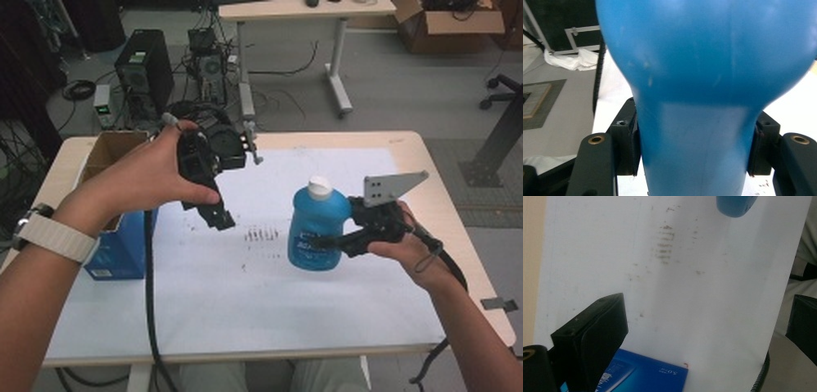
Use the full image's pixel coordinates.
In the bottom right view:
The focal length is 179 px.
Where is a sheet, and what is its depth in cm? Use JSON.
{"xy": [720, 299], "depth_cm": 34.1}
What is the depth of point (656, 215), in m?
0.340
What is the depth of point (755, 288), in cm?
33.1
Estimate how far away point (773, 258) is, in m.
0.321
